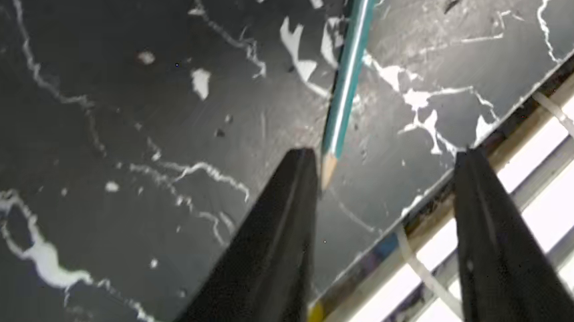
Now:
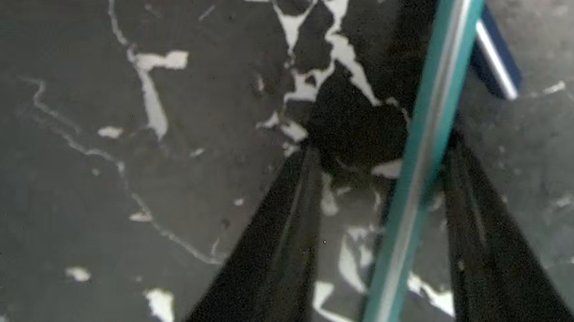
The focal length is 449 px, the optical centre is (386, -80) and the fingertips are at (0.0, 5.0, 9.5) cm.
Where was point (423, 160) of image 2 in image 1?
out of view
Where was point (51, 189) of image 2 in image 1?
out of view
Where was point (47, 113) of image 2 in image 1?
out of view
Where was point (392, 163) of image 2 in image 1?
out of view
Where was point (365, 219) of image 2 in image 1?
[338, 11]
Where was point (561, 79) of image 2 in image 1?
out of view
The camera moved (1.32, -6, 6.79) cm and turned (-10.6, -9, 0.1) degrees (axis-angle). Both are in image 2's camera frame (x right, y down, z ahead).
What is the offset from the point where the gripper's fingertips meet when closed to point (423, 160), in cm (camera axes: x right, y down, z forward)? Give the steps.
Same point in image 1: out of view, so can't triangulate
Estimated depth ≈ 8.7 cm
Right of the camera ≈ 0.7 cm
Down from the camera ≈ 4.4 cm
Offset = (right, down, depth) − fingertips = (0.7, 4.4, 8.7) − (0.0, 5.0, 9.5) = (0.7, -0.6, -0.8) cm
Between the fingers? yes
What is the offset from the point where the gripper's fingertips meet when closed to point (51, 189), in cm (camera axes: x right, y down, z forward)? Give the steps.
Same point in image 1: out of view, so can't triangulate
Estimated depth ≈ 9.5 cm
Right of the camera ≈ -7.1 cm
Down from the camera ≈ 5.4 cm
Offset = (right, down, depth) − fingertips = (-7.1, 5.4, 9.5) − (0.0, 5.0, 9.5) = (-7.1, 0.4, 0.0) cm
Between the fingers? no
